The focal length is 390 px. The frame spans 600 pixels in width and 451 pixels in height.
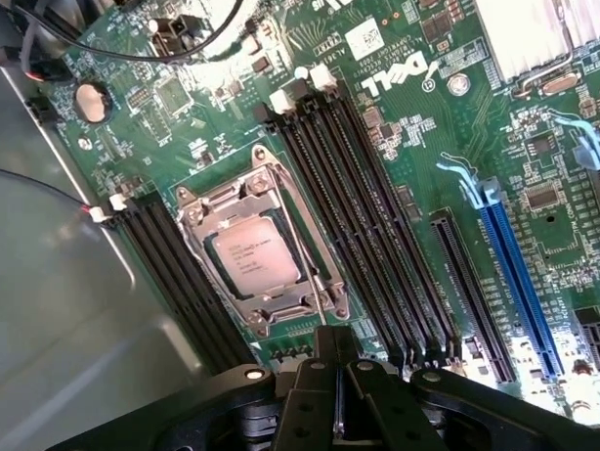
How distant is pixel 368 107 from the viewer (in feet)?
0.552

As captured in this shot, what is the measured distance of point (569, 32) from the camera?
0.423ft

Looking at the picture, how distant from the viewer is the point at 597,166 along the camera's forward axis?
0.440ft

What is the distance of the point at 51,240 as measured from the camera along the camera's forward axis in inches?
8.56

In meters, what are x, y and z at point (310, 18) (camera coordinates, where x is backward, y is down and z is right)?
(-0.163, -0.088, 0.004)

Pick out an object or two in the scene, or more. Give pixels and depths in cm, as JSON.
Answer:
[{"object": "motherboard", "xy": [420, 121], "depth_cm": 16.3}, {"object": "cpu", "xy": [256, 254], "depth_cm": 20.9}]

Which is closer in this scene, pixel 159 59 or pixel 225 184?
pixel 159 59

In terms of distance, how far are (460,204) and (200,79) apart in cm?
13.8

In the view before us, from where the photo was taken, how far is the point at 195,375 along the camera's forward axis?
0.893ft

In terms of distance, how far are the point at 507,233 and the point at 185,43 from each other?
16.9 centimetres

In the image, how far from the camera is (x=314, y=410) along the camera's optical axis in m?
0.084

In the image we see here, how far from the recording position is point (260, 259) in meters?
0.209

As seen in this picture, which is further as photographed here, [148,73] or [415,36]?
[148,73]

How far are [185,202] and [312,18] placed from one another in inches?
4.68

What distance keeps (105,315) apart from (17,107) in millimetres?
132

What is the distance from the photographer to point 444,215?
16.6 centimetres

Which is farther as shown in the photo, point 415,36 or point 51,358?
point 51,358

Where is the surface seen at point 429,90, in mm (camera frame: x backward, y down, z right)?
(-157, -55, 53)
